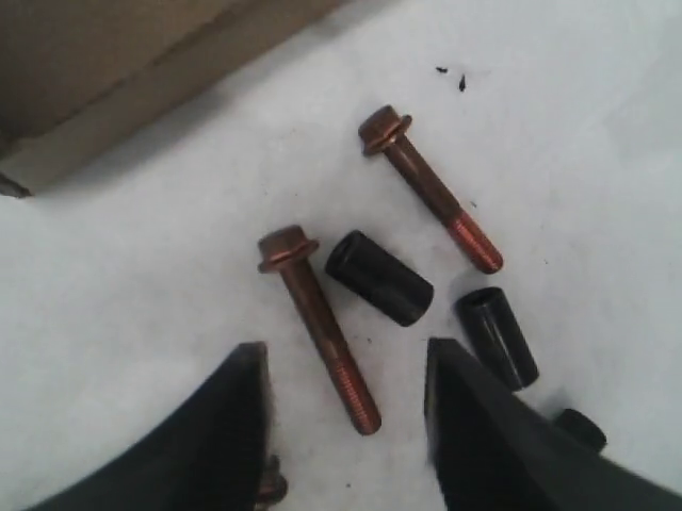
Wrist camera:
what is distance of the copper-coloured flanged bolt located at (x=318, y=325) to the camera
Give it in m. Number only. 0.169
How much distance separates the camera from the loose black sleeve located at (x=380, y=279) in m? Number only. 0.170
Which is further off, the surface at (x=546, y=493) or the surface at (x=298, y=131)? surface at (x=298, y=131)
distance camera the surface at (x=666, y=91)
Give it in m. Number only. 0.239
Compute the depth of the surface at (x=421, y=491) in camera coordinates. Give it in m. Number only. 0.183
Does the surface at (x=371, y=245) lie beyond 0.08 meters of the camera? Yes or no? yes
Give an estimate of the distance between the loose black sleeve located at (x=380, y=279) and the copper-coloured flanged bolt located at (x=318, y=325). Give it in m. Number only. 0.025
